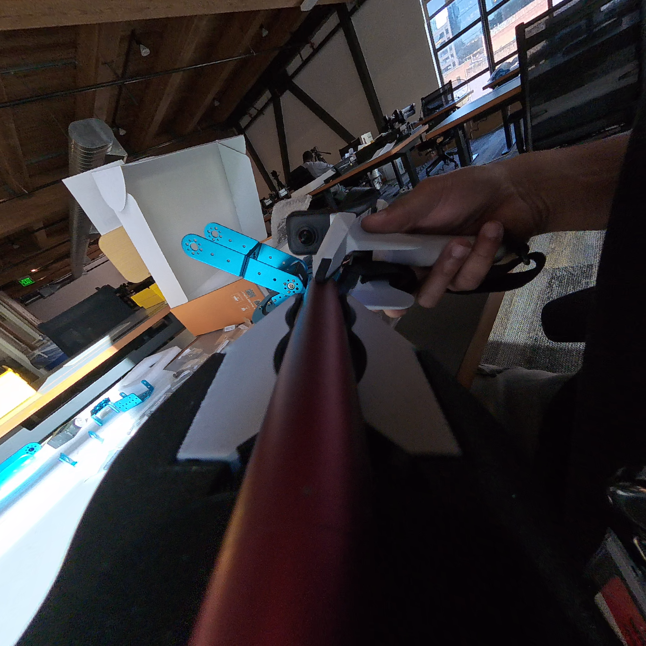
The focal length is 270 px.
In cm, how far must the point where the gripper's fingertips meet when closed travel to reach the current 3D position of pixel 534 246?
189.2

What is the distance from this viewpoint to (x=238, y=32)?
4.30 meters

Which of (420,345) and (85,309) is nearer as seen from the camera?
(420,345)

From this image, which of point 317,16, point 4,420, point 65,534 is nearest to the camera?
point 65,534

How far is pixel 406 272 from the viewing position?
0.21 m

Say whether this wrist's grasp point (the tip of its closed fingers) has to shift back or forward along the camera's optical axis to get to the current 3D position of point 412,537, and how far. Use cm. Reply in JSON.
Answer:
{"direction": "back", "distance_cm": 10.6}

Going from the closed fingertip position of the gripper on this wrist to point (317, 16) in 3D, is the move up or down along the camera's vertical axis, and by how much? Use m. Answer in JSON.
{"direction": "up", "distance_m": 5.441}

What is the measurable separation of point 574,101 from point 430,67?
4.64m

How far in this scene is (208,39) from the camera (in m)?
4.33

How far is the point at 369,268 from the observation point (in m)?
0.21

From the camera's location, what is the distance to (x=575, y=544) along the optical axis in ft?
0.48

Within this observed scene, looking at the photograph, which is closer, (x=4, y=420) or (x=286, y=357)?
(x=286, y=357)

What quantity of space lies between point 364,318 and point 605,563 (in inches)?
6.71

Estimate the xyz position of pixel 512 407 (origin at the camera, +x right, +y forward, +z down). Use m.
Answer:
(0.236, 0.338, 0.105)

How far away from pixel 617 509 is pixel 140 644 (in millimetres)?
180

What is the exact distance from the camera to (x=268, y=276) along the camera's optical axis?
0.939 feet

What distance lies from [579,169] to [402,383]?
218mm

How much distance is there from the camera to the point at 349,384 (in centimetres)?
7.0

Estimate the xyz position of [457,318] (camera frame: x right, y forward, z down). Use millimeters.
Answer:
(131, 264, -4)

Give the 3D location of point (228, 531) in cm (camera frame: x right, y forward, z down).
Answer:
(-1.6, 4.7, 3.6)

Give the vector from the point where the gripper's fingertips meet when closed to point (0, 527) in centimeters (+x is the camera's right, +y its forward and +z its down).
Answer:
(-44.2, 21.9, 29.5)

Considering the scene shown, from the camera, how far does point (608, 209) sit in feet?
0.60

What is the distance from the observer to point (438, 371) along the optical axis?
0.09 meters

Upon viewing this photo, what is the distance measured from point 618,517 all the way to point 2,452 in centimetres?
159.3

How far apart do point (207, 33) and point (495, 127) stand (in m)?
4.82

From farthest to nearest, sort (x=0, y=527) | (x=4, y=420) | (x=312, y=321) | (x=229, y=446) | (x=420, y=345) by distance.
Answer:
1. (x=4, y=420)
2. (x=0, y=527)
3. (x=420, y=345)
4. (x=312, y=321)
5. (x=229, y=446)

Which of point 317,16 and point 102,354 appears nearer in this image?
point 102,354
